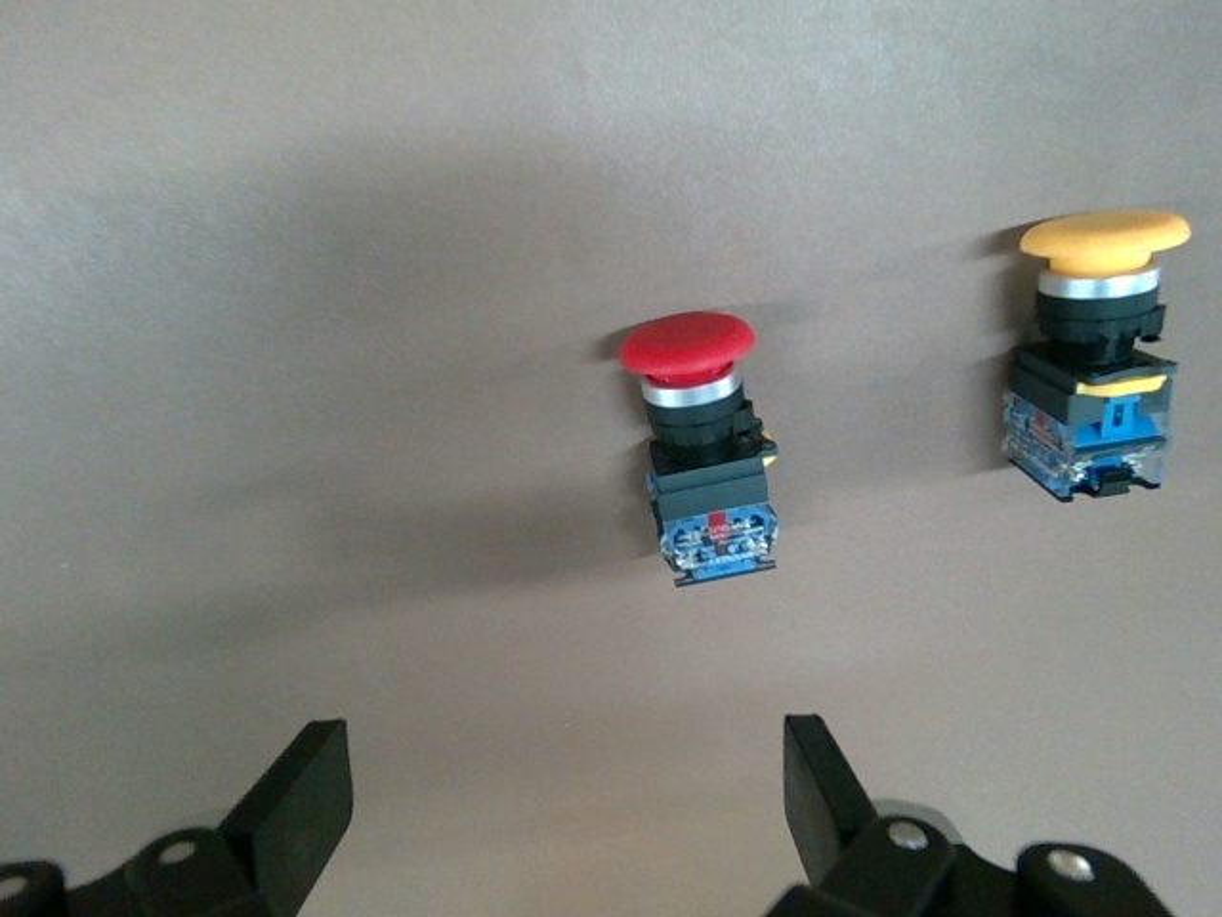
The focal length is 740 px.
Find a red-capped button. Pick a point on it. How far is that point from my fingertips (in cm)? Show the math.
Where the fingertips would meet: at (566, 730), depth ≈ 16.4 cm
Red-capped button: at (690, 348), depth ≈ 20.3 cm
Forward = object depth - fingertip depth = 20.3 - 16.4 = 3.9 cm
Right of the fingertips ≈ 3.1 cm
Down from the fingertips ≈ -9.1 cm
Total distance = sqrt(forward^2 + right^2 + down^2) = sqrt(3.9^2 + 3.1^2 + (-9.1)^2) = 10.4 cm
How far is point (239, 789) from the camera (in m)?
0.299
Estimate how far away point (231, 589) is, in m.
0.262
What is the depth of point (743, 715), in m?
0.289
